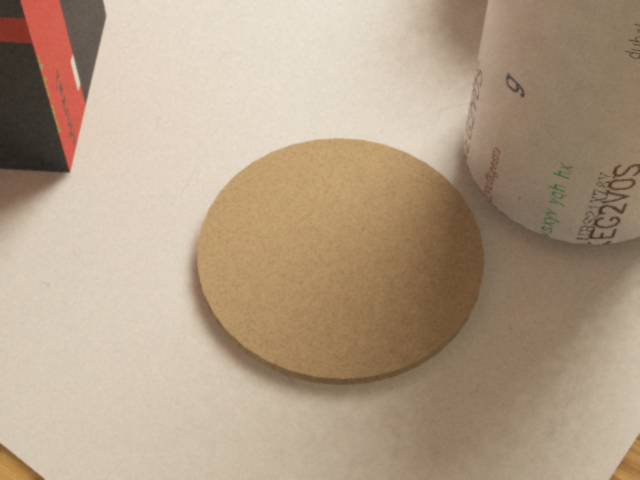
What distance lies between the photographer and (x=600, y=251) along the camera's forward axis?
0.35m

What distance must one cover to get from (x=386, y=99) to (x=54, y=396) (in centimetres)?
14.8

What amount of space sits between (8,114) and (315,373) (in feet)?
0.40

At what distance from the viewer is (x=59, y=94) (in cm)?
34.3

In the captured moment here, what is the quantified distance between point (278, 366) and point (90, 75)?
12.8 cm

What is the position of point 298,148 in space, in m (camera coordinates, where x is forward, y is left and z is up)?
(0.364, 0.007, 0.030)

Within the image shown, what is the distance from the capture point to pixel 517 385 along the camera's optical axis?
0.32m

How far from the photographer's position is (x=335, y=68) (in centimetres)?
38.8

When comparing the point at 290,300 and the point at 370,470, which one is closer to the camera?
the point at 370,470

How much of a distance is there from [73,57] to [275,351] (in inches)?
4.58

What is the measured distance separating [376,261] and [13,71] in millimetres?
119

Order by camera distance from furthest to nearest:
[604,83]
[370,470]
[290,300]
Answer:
1. [290,300]
2. [370,470]
3. [604,83]

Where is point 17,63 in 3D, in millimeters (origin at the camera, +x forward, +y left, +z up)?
(319, 86, 50)

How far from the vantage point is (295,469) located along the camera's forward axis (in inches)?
12.08

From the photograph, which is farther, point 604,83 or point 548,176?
point 548,176

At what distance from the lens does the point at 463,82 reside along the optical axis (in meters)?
0.39

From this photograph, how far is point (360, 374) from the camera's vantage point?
0.32m

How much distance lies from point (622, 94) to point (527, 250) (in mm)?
74

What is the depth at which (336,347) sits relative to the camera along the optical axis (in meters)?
0.32

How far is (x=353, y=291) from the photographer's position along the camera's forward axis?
1.095 feet

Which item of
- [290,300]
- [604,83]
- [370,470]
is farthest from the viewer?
[290,300]

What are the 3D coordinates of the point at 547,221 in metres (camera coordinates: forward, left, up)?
(0.339, -0.068, 0.006)

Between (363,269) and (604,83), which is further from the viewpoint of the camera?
(363,269)
